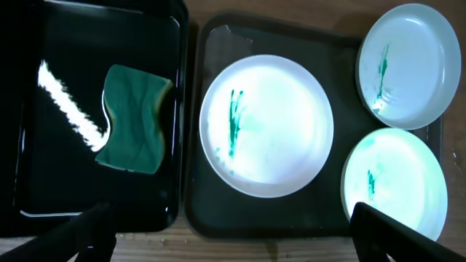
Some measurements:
**distance from fingertips to the bin at (29,183)?**
roughly 281 millimeters

